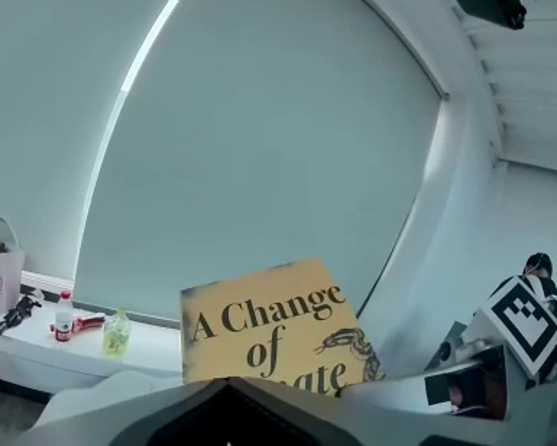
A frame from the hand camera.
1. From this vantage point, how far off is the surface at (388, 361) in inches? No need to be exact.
57 inches
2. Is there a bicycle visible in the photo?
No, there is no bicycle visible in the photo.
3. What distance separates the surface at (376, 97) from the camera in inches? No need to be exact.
46 inches
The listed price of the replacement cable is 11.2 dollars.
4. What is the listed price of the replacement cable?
11.2 dollars
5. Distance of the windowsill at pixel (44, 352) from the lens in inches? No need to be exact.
15 inches
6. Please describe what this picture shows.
The picture shows an indoor space with large pale window blinds, a white ledge holding several small items, a tan item with printed lettering in front of it, and a person partly visible at the right.
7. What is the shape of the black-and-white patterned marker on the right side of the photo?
The marker is square.
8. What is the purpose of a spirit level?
A spirit level is used to check whether a surface is horizontal or vertical.
